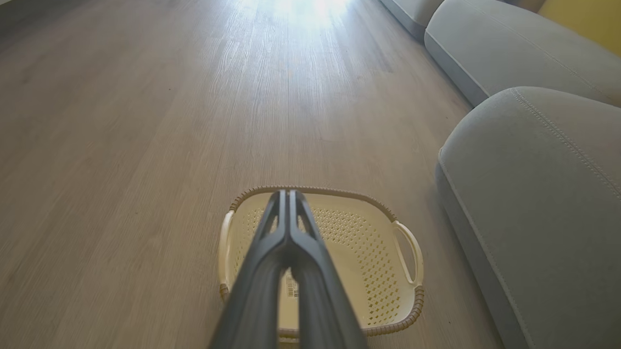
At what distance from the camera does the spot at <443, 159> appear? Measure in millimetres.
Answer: The spot at <443, 159> appears at a camera distance of 703 millimetres.
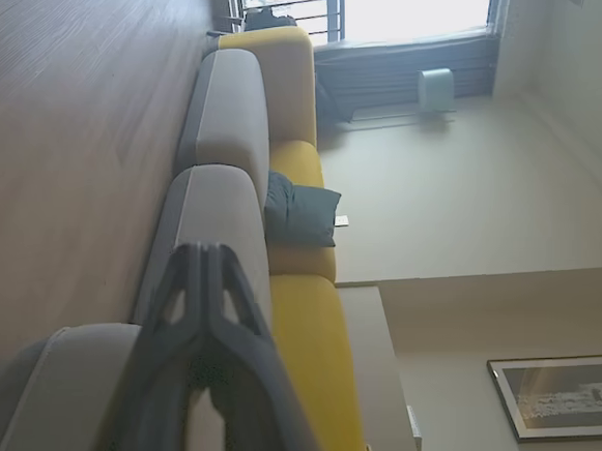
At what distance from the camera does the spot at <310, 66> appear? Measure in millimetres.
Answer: The spot at <310, 66> appears at a camera distance of 2891 millimetres.
